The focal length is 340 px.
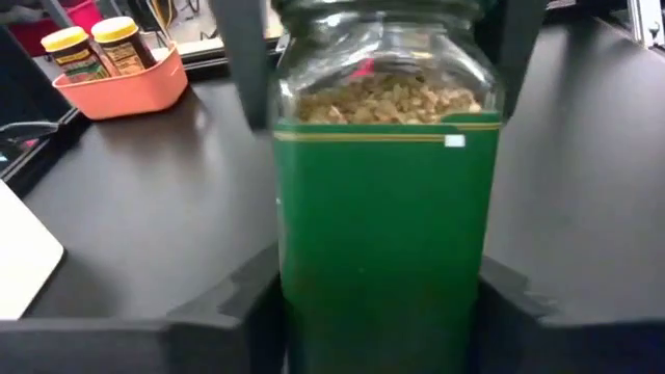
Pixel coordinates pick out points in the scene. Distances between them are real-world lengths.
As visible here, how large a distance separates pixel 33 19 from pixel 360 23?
312.3cm

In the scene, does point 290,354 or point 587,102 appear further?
point 587,102

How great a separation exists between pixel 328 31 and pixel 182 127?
40.5 centimetres

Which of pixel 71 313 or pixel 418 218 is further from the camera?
pixel 71 313

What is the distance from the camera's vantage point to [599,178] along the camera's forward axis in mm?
253

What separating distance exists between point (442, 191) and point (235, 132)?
35.7 centimetres

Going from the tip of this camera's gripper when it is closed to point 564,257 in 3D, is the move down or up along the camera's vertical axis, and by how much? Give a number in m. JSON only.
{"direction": "down", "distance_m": 0.024}

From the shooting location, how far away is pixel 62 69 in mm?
424

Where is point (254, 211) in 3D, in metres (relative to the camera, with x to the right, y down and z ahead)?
(-0.071, 0.018, 0.292)

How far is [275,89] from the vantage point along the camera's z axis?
64mm

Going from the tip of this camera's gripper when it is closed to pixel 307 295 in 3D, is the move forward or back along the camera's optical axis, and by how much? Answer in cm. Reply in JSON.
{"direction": "back", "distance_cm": 3.8}

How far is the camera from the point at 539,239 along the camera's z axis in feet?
0.739

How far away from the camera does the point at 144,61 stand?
1.413 ft

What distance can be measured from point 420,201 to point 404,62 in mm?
26

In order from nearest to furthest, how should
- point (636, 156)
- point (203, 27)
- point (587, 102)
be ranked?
1. point (636, 156)
2. point (587, 102)
3. point (203, 27)

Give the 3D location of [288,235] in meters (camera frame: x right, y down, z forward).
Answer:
(-0.010, 0.009, 0.069)

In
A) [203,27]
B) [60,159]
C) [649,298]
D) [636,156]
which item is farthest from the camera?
[203,27]

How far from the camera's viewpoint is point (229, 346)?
5.1cm

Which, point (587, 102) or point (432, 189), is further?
point (587, 102)

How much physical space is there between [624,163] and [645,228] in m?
0.066

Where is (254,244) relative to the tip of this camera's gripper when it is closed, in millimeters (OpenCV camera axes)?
(-74, 24, 156)

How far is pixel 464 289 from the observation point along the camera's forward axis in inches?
2.77

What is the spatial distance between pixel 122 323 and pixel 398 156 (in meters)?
0.048

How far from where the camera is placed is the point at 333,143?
62 mm

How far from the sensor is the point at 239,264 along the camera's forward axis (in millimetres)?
254

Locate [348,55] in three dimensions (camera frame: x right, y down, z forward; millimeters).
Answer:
(2, -25, 62)

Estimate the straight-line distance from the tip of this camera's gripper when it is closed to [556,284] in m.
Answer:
0.159
